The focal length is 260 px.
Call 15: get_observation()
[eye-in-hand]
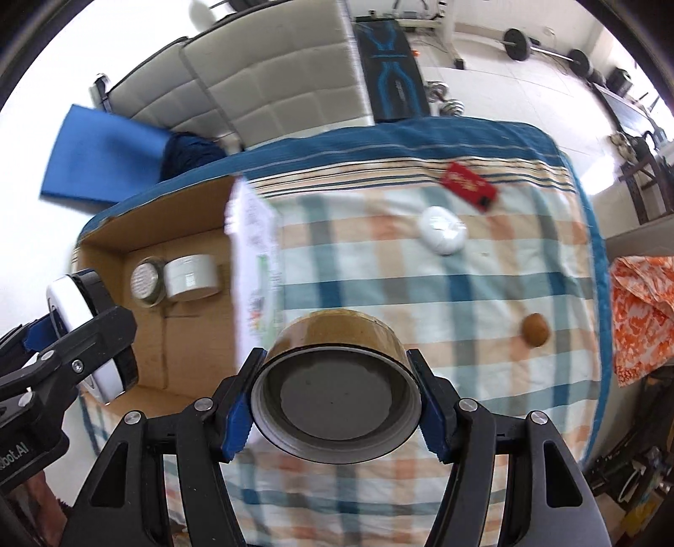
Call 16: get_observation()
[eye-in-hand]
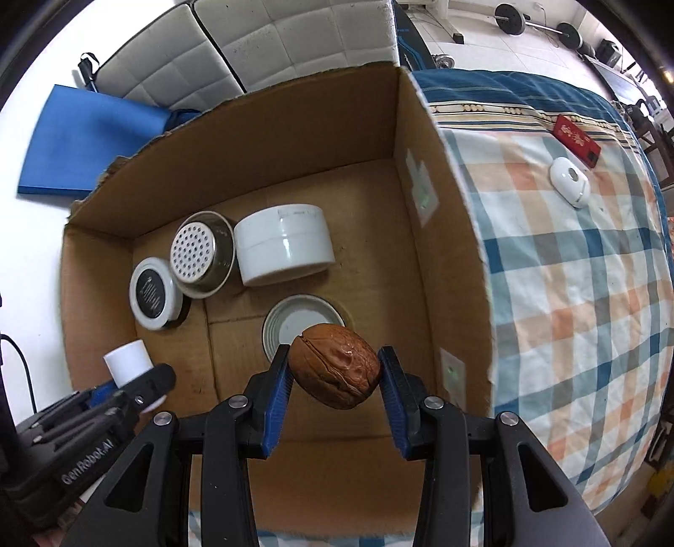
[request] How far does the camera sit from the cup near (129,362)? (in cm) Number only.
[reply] 11.8
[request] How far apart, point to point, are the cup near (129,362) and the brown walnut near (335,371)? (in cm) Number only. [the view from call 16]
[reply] 12.9
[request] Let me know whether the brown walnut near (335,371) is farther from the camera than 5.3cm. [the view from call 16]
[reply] Yes.
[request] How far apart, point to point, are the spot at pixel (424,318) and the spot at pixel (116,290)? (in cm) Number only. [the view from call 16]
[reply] 33.0
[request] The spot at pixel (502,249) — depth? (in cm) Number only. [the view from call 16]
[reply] 19.0
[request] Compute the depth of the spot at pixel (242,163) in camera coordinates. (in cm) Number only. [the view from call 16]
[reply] 18.1
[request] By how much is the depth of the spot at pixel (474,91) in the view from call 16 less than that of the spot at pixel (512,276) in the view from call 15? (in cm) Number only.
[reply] 6.7
